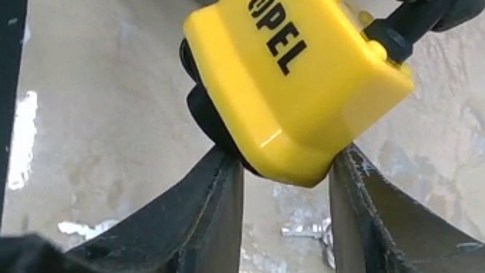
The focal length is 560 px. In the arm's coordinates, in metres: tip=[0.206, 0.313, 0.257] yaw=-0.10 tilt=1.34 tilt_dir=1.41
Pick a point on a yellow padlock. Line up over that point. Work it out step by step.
Yellow padlock: at (296, 78)
Where the gripper would land: (287, 147)
Gap right in the image ≈ -0.008 m
Gap up in the image ≈ 0.002 m
Image right, in the arm's axes = (cos(yaw), sin(yaw)) = (cos(-0.10), sin(-0.10)) = (0.995, -0.100)
Image up, in the arm's axes = (-sin(yaw), cos(yaw)) = (0.100, 0.995)
Move = gap right · image right + gap up · image up = -0.008 · (0.995, -0.100) + 0.002 · (0.100, 0.995) = (-0.008, 0.003) m
Target = tip + move = (0.206, 0.313) + (-0.008, 0.003) = (0.198, 0.316) m
Length of the move = √((-0.008)² + 0.003²) = 0.009 m
Lined up before moving (within 0.02 m)? 0.009 < 0.02, so yes
